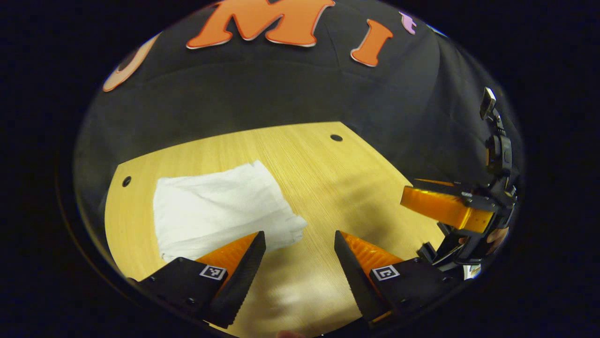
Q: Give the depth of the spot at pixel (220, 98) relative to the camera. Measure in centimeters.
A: The depth is 35.1 centimeters.
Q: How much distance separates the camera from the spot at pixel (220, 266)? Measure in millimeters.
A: The depth is 71 millimeters.
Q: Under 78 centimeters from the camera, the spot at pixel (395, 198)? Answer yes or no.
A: Yes
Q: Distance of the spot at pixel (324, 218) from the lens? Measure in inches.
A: Somewhere near 11.0 inches.
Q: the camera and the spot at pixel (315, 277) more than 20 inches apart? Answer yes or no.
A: No
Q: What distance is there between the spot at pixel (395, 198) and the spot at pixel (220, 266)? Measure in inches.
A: Best guess: 15.9 inches.
